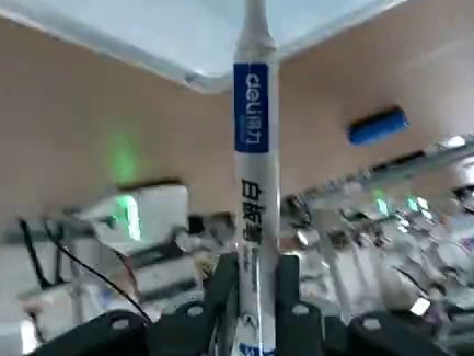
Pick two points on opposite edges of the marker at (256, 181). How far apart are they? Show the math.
Actual size ≈ 1.3 cm
Edge pixels: (238, 181), (278, 181)
Size in pixels = 278 - 238 = 40 px
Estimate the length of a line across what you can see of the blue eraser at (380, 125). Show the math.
Actual size ≈ 11.2 cm
Edge pixels: (348, 138), (405, 116)
Size in pixels = √((405 - 348)² + (138 - 116)²) = 61 px
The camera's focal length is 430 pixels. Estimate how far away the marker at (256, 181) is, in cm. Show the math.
Depth = focal length · actual size / size in pixels = 430 · 1.3 / 40 = 14.0 cm
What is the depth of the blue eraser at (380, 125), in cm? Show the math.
Depth = focal length · actual size / size in pixels = 430 · 11.2 / 61 = 79.0 cm
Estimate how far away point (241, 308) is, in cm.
14.0
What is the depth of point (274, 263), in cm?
13.9
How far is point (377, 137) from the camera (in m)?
0.781
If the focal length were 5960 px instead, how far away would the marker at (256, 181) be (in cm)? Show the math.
Depth = focal length · actual size / size in pixels = 5960 · 1.3 / 40 = 193.7 cm
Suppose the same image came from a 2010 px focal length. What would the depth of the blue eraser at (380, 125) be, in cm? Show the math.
Depth = focal length · actual size / size in pixels = 2010 · 11.2 / 61 = 369.0 cm
